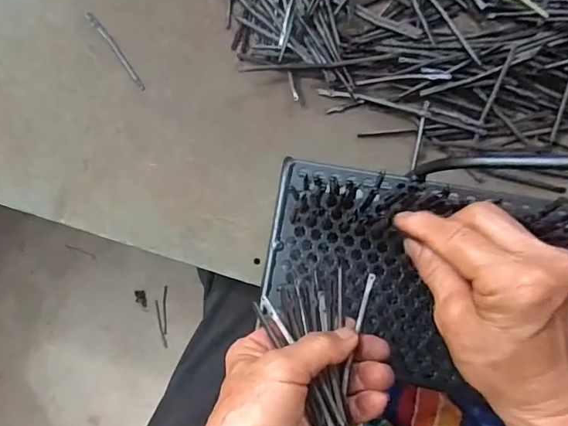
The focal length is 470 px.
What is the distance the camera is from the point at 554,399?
0.263 m

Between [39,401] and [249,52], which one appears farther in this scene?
[39,401]

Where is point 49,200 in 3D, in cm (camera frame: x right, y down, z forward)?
(-22.7, -1.2, 42.6)

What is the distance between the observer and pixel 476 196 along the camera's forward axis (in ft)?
1.211

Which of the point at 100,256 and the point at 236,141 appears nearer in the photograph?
the point at 236,141

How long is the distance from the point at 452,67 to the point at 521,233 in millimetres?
219

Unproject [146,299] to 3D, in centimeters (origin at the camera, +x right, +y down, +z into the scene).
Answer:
(-28.4, 17.8, 93.0)

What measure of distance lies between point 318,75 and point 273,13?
2.85 inches

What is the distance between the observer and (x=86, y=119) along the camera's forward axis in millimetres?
435

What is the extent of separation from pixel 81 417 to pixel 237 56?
0.809 m

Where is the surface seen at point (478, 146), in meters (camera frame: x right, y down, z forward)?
(0.164, -0.057, 0.449)

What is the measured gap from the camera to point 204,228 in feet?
1.425

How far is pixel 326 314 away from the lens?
311 mm

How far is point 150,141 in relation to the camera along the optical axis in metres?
0.437

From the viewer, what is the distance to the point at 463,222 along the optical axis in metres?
0.285

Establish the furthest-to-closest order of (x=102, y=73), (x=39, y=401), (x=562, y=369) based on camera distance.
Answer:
(x=39, y=401) > (x=102, y=73) > (x=562, y=369)

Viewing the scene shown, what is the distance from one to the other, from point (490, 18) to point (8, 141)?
0.462 m

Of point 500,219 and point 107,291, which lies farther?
point 107,291

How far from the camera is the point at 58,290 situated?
37.48 inches

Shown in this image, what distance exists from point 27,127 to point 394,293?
14.47 inches

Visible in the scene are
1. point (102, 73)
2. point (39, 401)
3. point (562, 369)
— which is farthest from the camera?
point (39, 401)

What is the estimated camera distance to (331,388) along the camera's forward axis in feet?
0.958

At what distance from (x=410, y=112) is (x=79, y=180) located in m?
0.311
